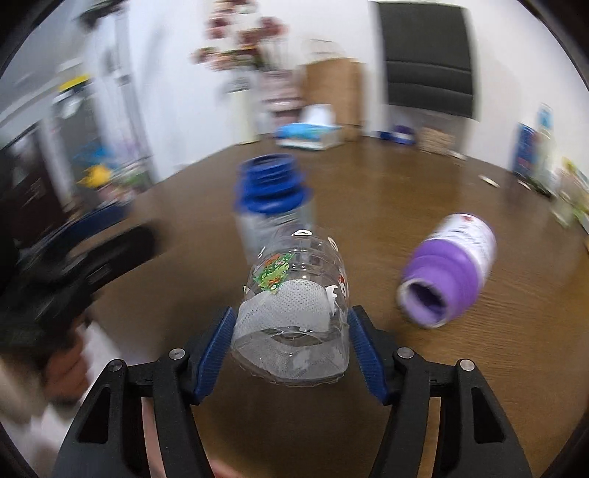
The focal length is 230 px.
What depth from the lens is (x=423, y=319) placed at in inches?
5.58

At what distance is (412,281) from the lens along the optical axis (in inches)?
5.39

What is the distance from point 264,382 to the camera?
0.454ft

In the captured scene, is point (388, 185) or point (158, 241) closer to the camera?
point (158, 241)

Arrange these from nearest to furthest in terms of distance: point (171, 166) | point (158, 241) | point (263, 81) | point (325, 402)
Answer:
point (158, 241) < point (325, 402) < point (263, 81) < point (171, 166)

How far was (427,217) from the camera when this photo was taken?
0.263 meters

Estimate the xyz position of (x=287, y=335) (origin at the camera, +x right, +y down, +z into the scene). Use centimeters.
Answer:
(-0.2, 3.6, 9.1)

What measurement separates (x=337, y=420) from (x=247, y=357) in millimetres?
79

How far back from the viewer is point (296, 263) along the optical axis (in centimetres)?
11.8

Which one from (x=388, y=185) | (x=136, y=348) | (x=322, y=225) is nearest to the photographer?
(x=136, y=348)

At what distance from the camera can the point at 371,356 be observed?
0.074 meters

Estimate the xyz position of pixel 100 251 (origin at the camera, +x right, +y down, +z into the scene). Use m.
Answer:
(-0.084, 0.001, 0.074)

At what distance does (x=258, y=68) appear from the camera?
0.556 meters

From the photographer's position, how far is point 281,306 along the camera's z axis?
95 millimetres

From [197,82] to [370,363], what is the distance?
4.003 ft

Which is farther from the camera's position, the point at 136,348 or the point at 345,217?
the point at 345,217

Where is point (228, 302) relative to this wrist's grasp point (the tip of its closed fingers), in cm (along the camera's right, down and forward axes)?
(-5.8, 1.1, 6.9)

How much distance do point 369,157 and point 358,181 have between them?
14.4 cm

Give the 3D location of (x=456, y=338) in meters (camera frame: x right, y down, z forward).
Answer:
(0.133, 0.071, 0.136)

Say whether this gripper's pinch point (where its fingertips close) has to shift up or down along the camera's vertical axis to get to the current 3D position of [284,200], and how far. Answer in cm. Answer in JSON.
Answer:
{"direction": "up", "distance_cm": 7.4}

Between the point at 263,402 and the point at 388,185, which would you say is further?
the point at 388,185

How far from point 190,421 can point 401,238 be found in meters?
0.254

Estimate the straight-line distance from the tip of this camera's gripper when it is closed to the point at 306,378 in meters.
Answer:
0.044

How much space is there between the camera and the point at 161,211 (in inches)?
14.71

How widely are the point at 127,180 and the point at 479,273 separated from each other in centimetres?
201.1

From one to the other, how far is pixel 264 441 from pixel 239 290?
0.136m

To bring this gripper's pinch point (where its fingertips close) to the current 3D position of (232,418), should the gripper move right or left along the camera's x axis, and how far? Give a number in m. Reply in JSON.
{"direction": "left", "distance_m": 0.041}
